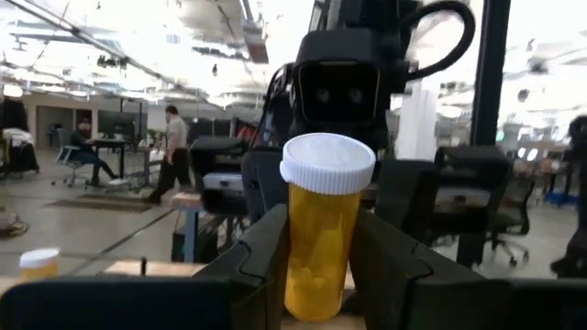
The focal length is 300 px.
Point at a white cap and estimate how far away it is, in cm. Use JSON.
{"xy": [326, 165], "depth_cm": 7.9}
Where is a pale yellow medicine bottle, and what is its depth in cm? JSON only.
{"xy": [39, 260], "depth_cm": 25.7}
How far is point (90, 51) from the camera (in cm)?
475.3
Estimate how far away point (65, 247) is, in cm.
267.7
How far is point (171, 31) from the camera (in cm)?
433.8
